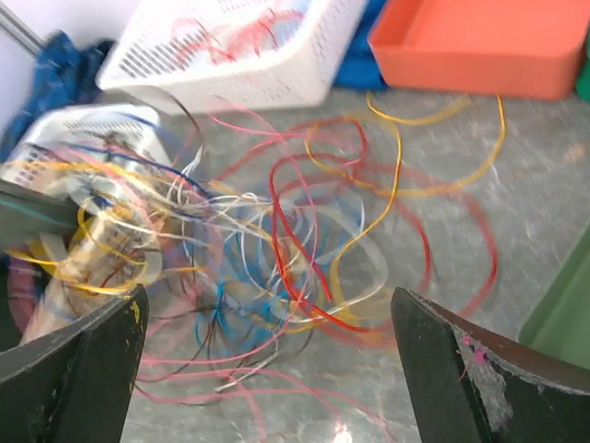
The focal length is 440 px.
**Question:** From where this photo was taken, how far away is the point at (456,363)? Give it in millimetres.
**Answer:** roughly 99 mm

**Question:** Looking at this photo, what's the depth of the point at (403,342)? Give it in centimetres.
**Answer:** roughly 13.9 cm

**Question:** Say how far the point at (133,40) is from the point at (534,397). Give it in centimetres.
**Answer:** roughly 67.8 cm

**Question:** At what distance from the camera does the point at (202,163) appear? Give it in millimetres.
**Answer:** roughly 569 mm

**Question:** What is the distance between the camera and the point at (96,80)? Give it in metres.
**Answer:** roughly 0.795 m

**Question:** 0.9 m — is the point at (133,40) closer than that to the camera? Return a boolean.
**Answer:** true

